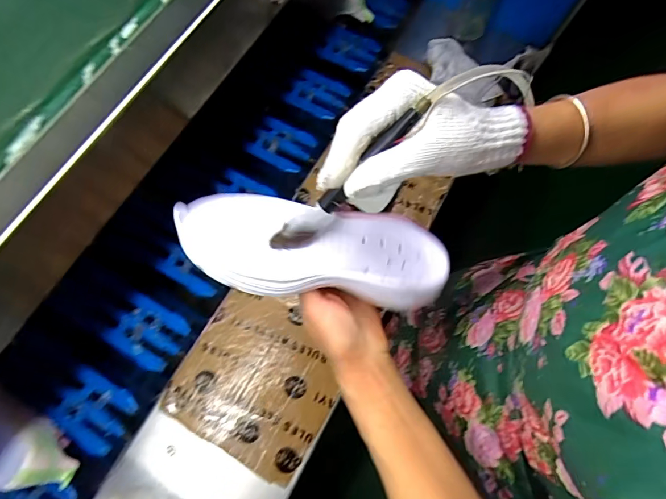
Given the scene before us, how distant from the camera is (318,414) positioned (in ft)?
1.943

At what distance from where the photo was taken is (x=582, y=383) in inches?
8.39

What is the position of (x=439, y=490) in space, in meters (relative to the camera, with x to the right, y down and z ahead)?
(0.080, 0.183, 0.306)

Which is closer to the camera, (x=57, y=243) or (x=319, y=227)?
(x=319, y=227)

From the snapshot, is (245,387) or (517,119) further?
(245,387)

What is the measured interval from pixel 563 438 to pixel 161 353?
1.908 ft

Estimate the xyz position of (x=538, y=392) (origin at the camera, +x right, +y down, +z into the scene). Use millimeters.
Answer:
(125, 88, 249)

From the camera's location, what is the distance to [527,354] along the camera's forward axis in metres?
0.280

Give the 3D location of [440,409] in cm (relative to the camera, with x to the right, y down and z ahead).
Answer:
(11.2, 17.0, 42.6)

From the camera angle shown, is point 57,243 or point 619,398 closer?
point 619,398

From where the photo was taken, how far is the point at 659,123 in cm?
32.5

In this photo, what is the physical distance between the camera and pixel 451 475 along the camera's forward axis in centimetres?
31.4

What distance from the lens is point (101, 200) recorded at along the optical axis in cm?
65.5

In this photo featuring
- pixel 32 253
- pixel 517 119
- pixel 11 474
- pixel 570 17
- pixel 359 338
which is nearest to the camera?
pixel 517 119

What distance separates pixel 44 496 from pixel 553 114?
77.6 centimetres

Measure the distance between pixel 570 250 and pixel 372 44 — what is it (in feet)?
2.266

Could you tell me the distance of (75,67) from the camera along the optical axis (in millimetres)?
304

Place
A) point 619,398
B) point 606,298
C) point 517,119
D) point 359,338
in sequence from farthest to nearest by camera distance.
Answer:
point 359,338 → point 517,119 → point 606,298 → point 619,398

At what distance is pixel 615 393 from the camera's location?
0.196 metres

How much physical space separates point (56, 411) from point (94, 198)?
341 millimetres

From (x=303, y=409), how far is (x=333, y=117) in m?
0.551

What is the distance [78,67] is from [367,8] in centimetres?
65.7

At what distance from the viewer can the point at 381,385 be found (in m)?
0.333
